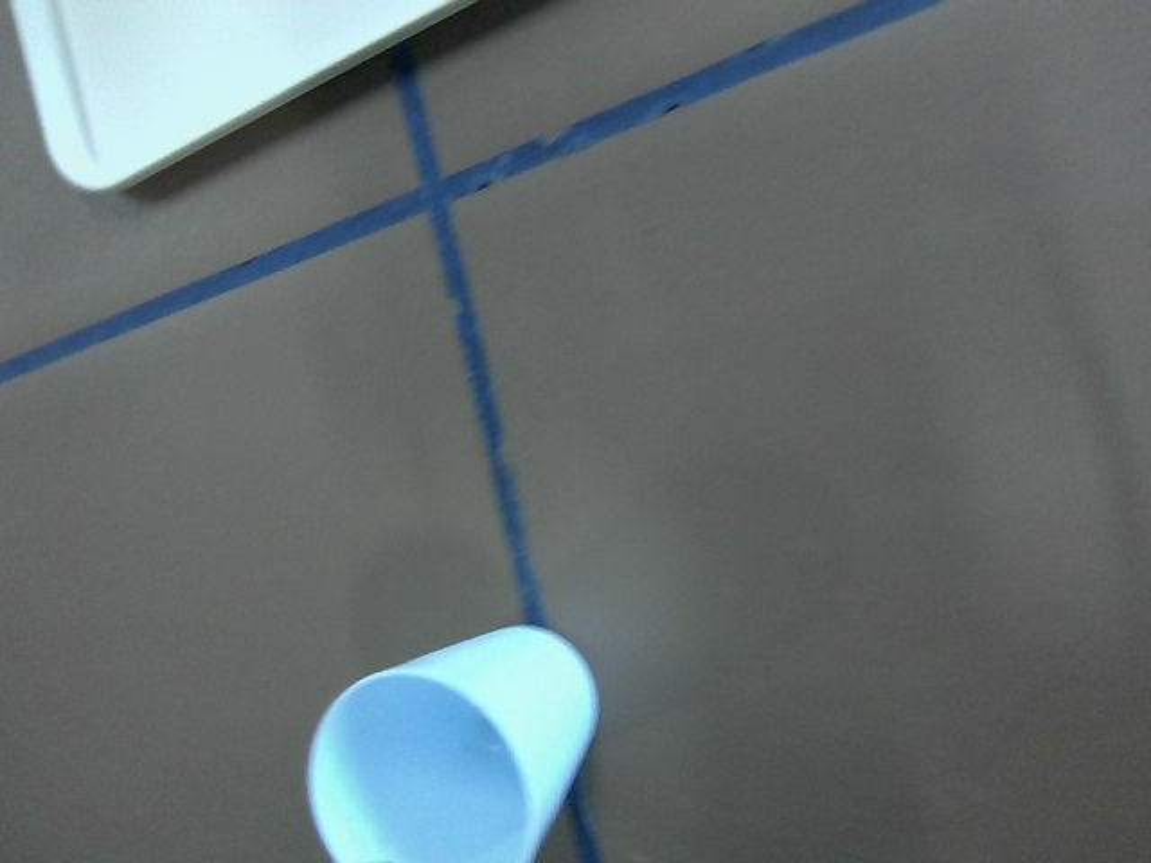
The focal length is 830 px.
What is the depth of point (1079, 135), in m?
0.25
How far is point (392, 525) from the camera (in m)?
0.34
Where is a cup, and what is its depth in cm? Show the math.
Position in the image: (445, 759)
Edges: (312, 744), (588, 744)
Span in pixels = 588 - 312 = 276 px
Real span: about 9.5 cm
Depth = focal length * real span / span in pixels = 830 * 9.5 / 276 = 28.6 cm
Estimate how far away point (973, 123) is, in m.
0.26
